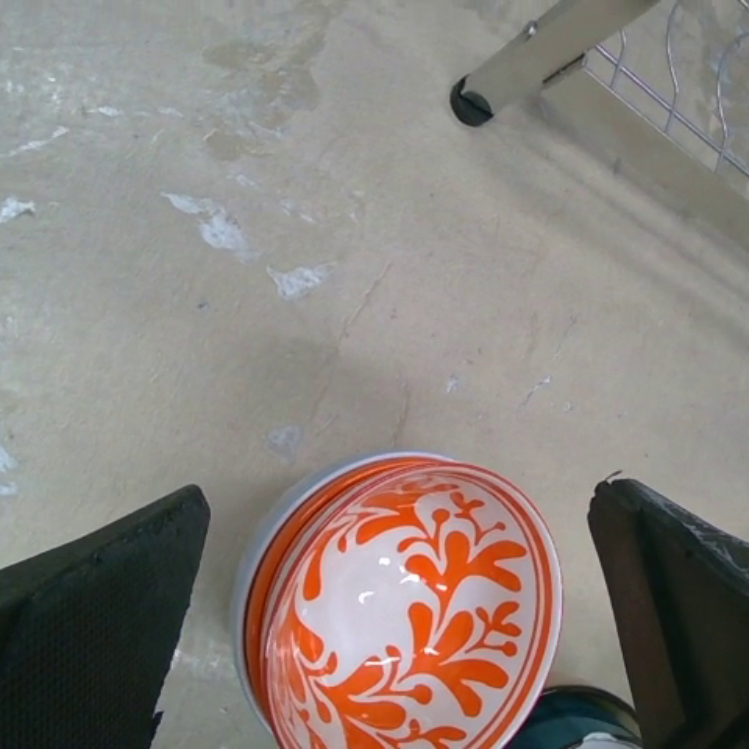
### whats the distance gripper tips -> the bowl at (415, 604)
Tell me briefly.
roughly 138 mm

